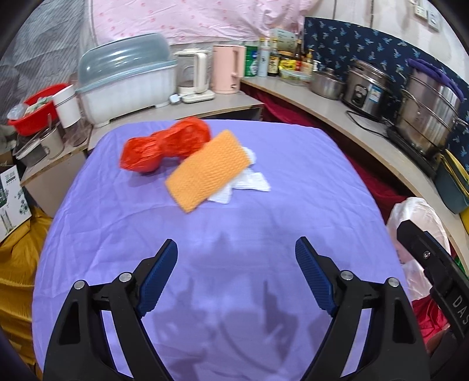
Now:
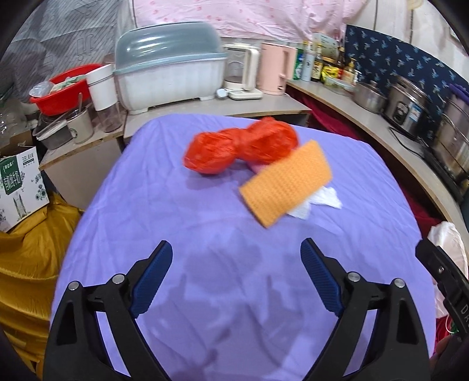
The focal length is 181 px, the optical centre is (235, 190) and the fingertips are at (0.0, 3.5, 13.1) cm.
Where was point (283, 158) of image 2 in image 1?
[197, 150]
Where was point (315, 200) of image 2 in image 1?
[239, 185]
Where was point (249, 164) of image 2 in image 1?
[179, 160]
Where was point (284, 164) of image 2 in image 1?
[198, 155]
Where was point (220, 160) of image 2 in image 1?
[147, 159]
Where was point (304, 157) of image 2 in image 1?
[217, 146]
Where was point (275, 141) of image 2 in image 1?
[185, 136]
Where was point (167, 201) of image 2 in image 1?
[112, 198]
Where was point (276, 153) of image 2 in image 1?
[189, 146]
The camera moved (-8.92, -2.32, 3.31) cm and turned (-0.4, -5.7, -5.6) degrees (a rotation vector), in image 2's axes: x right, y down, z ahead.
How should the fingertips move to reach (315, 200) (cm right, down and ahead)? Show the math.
Match in image 1: (239, 185)
Lens distortion: too large to triangulate
Depth ≈ 26.7 cm
Right of the camera ≈ 12.8 cm
Down from the camera ≈ 1.6 cm
Offset = (right, down, depth) - fingertips = (12.8, 1.6, 26.7) - (0.0, 3.5, 13.1) = (12.8, -1.9, 13.6) cm
Would closing now pinch that exact spot? no
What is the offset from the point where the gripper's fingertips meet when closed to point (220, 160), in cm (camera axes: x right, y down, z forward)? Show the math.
Match in image 1: (147, 159)
Lens distortion: too large to triangulate
Depth ≈ 24.3 cm
Right of the camera = (x - centre x) · depth / focal length = (220 - 235) · 24.3 / 181 = -2.0 cm
Down from the camera = (y - centre y) · depth / focal length = (160 - 190) · 24.3 / 181 = -4.0 cm
Offset = (right, down, depth) - fingertips = (-2.0, -4.0, 24.3) - (0.0, 3.5, 13.1) = (-2.0, -7.5, 11.2) cm
Would closing now pinch that exact spot? no
